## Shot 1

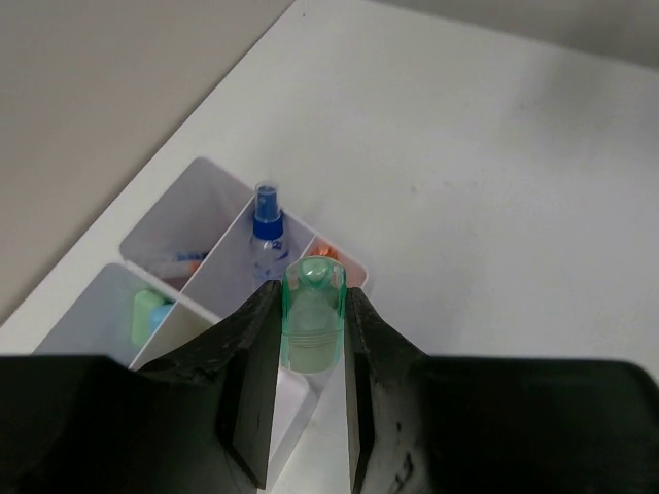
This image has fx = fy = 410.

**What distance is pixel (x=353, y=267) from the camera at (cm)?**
It's about 31.8 cm away.

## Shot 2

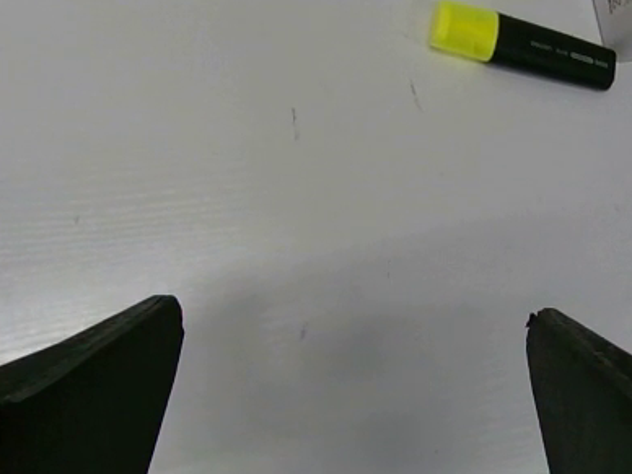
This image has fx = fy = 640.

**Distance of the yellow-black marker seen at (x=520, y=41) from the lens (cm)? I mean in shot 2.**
32.6 cm or so.

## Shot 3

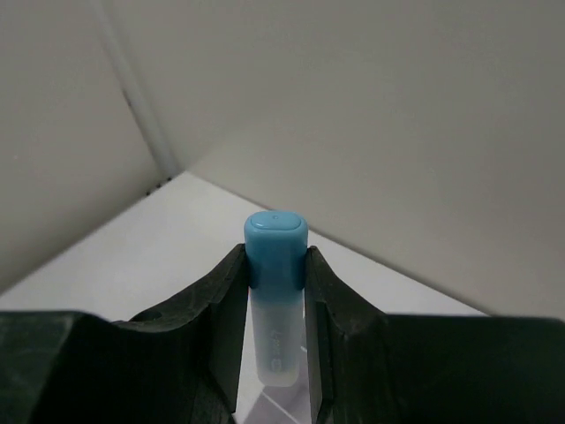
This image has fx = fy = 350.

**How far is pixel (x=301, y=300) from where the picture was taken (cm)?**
It's 14.5 cm away.

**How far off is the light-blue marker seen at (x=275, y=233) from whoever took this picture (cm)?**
About 12.5 cm from the camera.

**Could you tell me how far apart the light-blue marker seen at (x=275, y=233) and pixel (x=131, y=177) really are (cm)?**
Somewhere around 70.2 cm.

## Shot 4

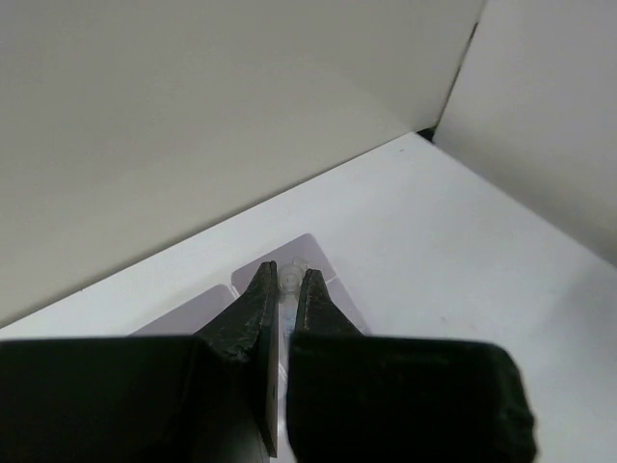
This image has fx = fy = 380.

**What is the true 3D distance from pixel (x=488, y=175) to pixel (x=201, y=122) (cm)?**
Around 56.0 cm, point to point.

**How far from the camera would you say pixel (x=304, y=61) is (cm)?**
Somewhere near 44.6 cm.

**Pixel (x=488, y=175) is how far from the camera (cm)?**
About 72.5 cm.

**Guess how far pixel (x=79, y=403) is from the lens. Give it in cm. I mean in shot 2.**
It's about 10.4 cm away.

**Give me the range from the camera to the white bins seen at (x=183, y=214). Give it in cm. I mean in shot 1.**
Roughly 31.0 cm.

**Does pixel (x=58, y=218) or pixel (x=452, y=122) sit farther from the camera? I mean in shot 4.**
That's pixel (x=452, y=122).

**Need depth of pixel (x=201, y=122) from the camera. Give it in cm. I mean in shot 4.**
I'd say 41.0 cm.

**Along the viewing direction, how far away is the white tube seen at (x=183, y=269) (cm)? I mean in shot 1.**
I'd estimate 29.2 cm.

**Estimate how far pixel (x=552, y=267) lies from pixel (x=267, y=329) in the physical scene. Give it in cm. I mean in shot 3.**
My estimate is 34.8 cm.

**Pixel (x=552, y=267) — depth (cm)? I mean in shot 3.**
Maybe 35.5 cm.

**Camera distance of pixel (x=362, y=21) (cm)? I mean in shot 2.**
I'd estimate 33.2 cm.

